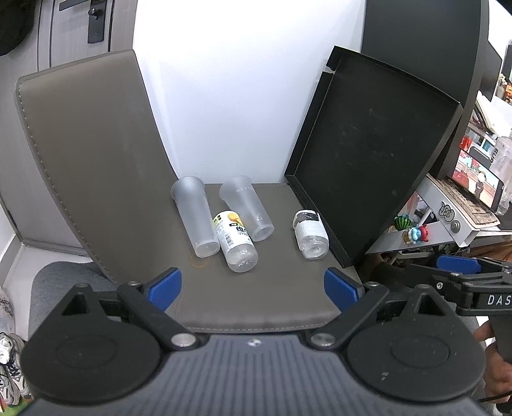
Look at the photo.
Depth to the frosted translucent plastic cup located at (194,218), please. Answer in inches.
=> 19.4 in
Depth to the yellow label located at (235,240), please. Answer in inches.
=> 17.7 in
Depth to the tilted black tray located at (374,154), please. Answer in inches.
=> 17.5 in
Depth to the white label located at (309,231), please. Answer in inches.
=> 19.4 in
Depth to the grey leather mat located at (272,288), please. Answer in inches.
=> 17.4 in
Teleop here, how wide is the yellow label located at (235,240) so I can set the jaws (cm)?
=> 5.5 cm
